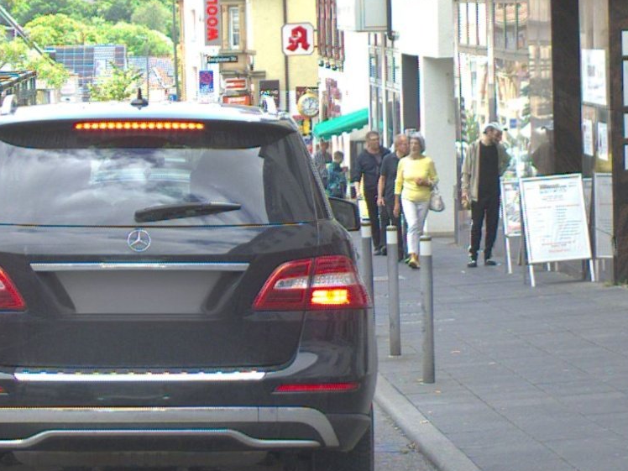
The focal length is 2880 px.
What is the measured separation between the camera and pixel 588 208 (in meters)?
29.2

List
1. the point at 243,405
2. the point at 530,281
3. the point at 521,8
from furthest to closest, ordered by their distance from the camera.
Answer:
the point at 521,8 → the point at 530,281 → the point at 243,405

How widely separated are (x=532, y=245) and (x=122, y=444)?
70.9ft

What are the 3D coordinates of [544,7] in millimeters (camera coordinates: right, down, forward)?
(2733, -2679, 34265)

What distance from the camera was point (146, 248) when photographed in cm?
1094

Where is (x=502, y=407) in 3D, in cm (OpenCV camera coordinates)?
(109, 100, 1682)

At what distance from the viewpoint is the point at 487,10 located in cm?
4038

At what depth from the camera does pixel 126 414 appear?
426 inches

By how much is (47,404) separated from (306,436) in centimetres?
99

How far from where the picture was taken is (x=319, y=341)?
11.0 m

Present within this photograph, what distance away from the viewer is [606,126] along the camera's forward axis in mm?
31576

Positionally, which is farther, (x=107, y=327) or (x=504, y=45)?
(x=504, y=45)

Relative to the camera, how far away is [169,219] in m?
11.0

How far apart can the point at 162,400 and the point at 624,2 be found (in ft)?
58.1

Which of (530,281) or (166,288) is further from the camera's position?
(530,281)

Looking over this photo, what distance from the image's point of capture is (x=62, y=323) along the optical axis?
35.8 feet

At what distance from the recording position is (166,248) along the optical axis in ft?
36.0

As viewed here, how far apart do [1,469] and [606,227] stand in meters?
18.0

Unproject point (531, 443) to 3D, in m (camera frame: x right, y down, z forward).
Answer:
(1.11, 1.06, 14.81)

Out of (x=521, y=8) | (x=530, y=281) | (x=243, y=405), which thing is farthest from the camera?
(x=521, y=8)

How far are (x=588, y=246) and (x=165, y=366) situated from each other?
18.5m

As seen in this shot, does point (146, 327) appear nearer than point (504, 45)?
Yes

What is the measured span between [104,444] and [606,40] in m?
18.9
